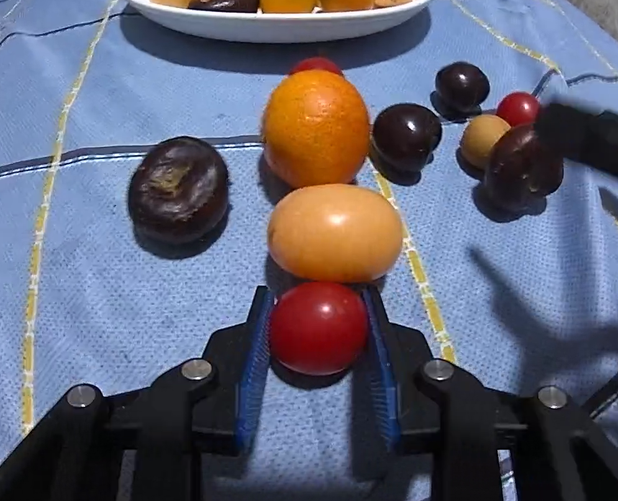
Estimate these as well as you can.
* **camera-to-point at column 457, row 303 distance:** 13.9 cm
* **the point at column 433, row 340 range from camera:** 13.1 cm
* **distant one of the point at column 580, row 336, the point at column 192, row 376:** the point at column 580, row 336
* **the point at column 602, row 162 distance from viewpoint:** 8.2 cm
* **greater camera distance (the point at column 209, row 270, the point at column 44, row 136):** the point at column 44, row 136
